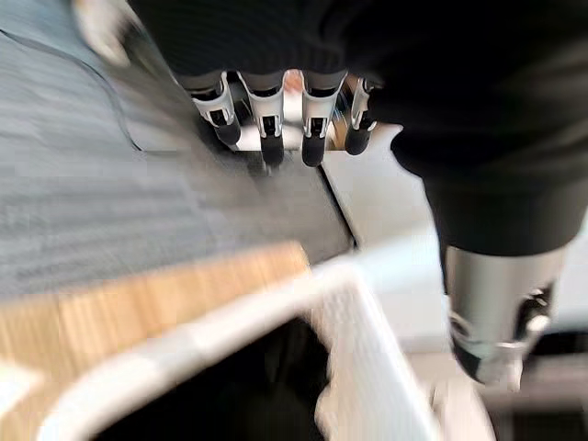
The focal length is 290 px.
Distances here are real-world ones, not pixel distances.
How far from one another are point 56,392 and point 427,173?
0.25 m

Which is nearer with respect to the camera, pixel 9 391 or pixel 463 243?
pixel 463 243

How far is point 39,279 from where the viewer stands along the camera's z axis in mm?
524

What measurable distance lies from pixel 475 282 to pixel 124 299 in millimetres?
245

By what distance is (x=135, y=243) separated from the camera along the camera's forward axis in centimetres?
69.6

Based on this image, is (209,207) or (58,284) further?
(209,207)

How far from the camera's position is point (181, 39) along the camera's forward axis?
0.217 feet

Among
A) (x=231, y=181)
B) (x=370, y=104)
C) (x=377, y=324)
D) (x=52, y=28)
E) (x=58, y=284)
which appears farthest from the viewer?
(x=231, y=181)

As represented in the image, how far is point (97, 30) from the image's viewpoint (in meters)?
0.77

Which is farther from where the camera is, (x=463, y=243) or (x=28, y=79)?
(x=28, y=79)

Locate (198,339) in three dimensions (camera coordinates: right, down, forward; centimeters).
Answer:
(-5.9, 6.0, 16.9)

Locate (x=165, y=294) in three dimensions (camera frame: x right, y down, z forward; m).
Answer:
(-0.119, 0.051, 0.257)

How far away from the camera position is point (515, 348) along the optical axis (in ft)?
0.28

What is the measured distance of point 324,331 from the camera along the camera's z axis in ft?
0.98

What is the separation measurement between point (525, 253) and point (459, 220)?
0.01 m

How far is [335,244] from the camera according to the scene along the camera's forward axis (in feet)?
5.03

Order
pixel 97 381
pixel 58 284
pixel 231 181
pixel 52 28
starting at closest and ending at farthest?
pixel 97 381
pixel 58 284
pixel 52 28
pixel 231 181

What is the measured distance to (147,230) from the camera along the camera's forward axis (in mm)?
733

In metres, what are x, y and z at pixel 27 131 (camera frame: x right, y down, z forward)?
(-0.566, -0.220, 0.595)

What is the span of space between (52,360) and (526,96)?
264 millimetres

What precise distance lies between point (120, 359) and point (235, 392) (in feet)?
0.33

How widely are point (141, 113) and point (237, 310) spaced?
2.840 ft

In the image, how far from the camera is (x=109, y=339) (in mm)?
213
